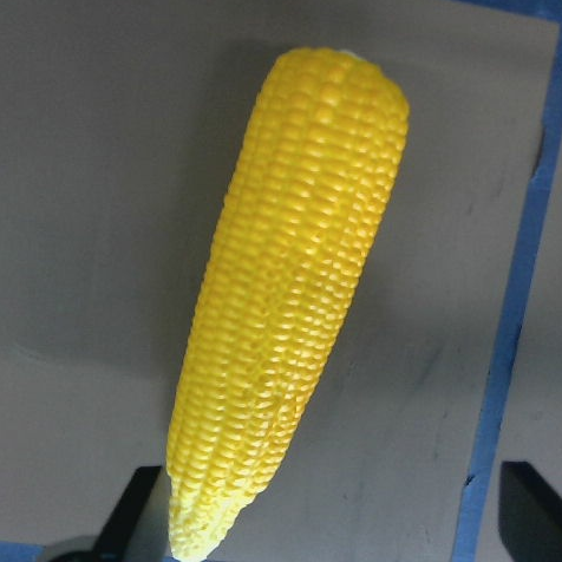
Q1. How far are the tips of the gripper jaws from the corn at x=307, y=196? A rough figure will do. Spell it out.
A1. eight centimetres

